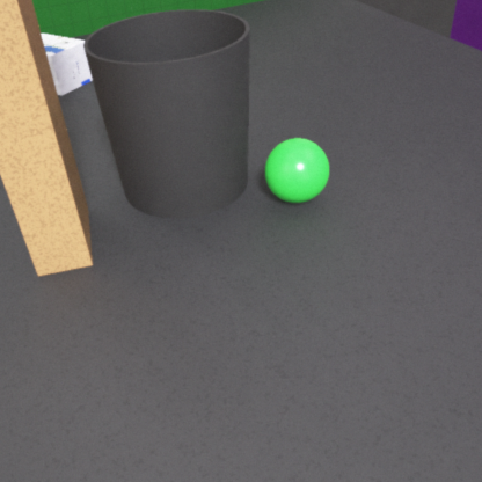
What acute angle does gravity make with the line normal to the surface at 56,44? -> 0 degrees
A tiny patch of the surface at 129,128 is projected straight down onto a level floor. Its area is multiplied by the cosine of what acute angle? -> 87 degrees
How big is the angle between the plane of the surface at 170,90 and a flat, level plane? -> 87 degrees
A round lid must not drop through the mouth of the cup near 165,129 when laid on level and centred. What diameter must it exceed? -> 92 mm
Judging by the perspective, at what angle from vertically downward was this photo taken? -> 53 degrees
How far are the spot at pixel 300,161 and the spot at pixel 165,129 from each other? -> 82 mm
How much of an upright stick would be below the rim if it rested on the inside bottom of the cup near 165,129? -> 98 mm
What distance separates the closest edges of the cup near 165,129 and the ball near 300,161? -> 14 mm
